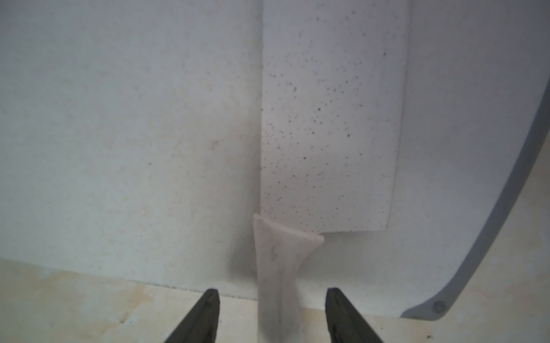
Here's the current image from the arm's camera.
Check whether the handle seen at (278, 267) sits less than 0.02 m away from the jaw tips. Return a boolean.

true

